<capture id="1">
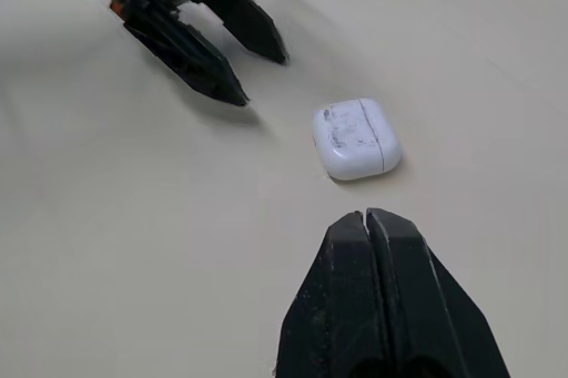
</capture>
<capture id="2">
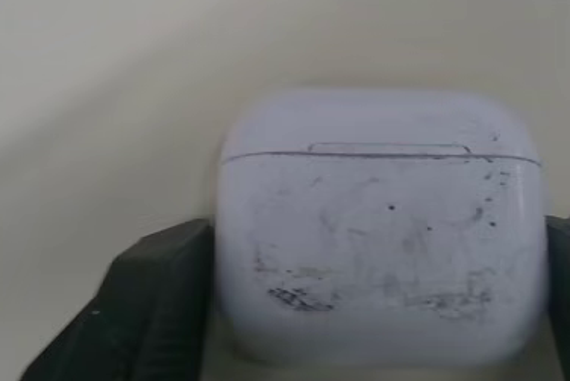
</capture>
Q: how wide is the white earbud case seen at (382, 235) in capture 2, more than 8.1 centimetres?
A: no
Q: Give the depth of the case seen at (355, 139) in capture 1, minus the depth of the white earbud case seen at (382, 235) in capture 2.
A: 15.6 centimetres
